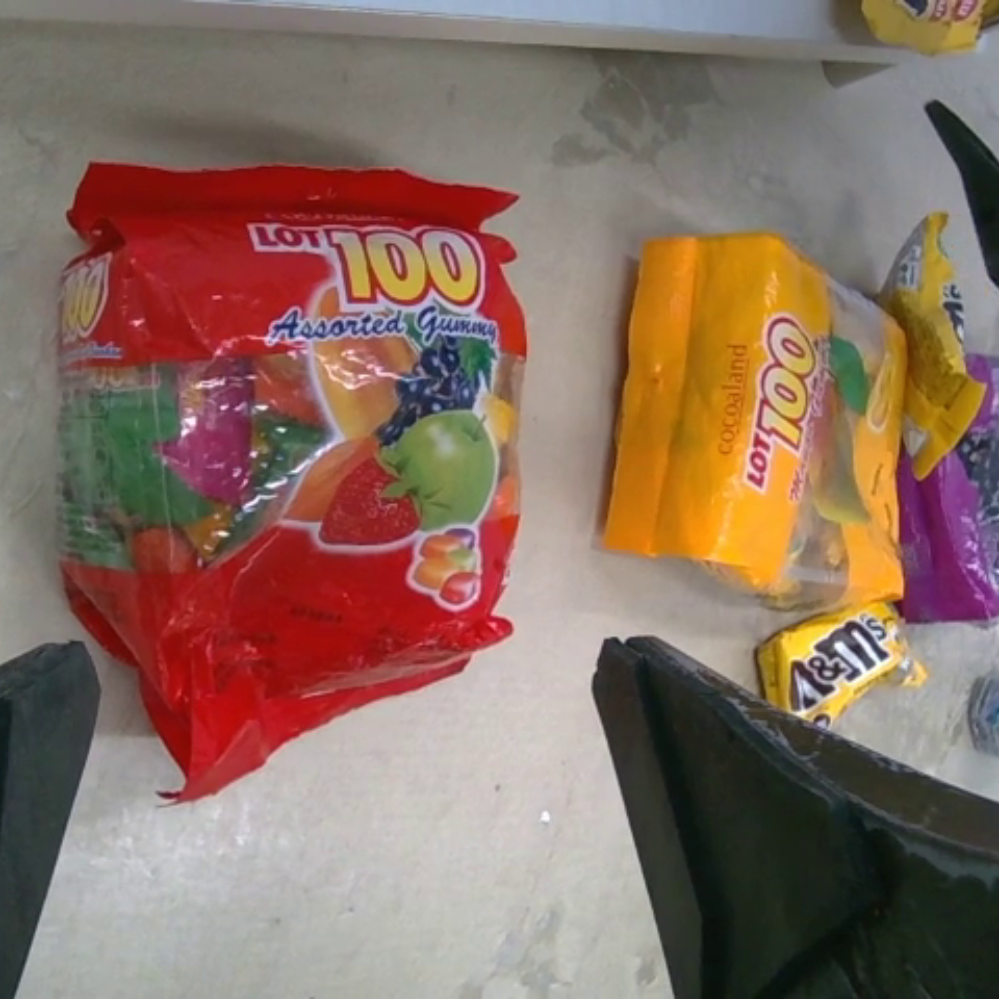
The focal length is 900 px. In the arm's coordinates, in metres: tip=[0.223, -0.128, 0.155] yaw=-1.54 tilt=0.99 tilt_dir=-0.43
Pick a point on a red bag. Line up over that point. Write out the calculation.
Red bag: at (296, 323)
Going straight down, the gripper lands at: (173, 615)
Gap right in the picture ≈ 0.022 m
Gap up in the picture ≈ 0.070 m
Picture right, in the arm's axes = (cos(yaw), sin(yaw)) = (cos(-1.54), sin(-1.54)) = (0.031, -1.000)
Picture up, in the arm's axes = (-sin(yaw), cos(yaw)) = (1.000, 0.031)
Move = gap right × picture right + gap up × picture up = 0.022 × (0.031, -1.000) + 0.070 × (1.000, 0.031) = (0.071, -0.020) m
Goal = tip + move = (0.223, -0.128) + (0.071, -0.020) = (0.294, -0.148) m
Distance to move = √(0.071² + (-0.020)²) = 0.074 m
Lined up before moving (within 0.02 m)? 0.074 ≥ 0.02, so no
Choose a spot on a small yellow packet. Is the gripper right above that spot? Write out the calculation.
Small yellow packet: at (920, 296)
Going straight down, the gripper lands at: (173, 615)
Gap right in the picture ≈ 0.381 m
Gap up in the picture ≈ 0.134 m
Picture right, in the arm's axes = (cos(yaw), sin(yaw)) = (cos(-1.54), sin(-1.54)) = (0.031, -1.000)
Picture up, in the arm's axes = (-sin(yaw), cos(yaw)) = (1.000, 0.031)
Move = gap right × picture right + gap up × picture up = 0.381 × (0.031, -1.000) + 0.134 × (1.000, 0.031) = (0.146, -0.377) m
Goal = tip + move = (0.223, -0.128) + (0.146, -0.377) = (0.369, -0.505) m
Distance to move = √(0.146² + (-0.377)²) = 0.404 m
Lined up (within 0.02 m)? 0.404 ≥ 0.02, so no
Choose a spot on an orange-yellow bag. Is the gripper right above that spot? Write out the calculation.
Orange-yellow bag: at (769, 354)
Going straight down, the gripper lands at: (173, 615)
Gap right in the picture ≈ 0.226 m
Gap up in the picture ≈ 0.086 m
Picture right, in the arm's axes = (cos(yaw), sin(yaw)) = (cos(-1.54), sin(-1.54)) = (0.031, -1.000)
Picture up, in the arm's axes = (-sin(yaw), cos(yaw)) = (1.000, 0.031)
Move = gap right × picture right + gap up × picture up = 0.226 × (0.031, -1.000) + 0.086 × (1.000, 0.031) = (0.093, -0.223) m
Goal = tip + move = (0.223, -0.128) + (0.093, -0.223) = (0.316, -0.351) m
Distance to move = √(0.093² + (-0.223)²) = 0.242 m
Lined up (within 0.02 m)? 0.242 ≥ 0.02, so no
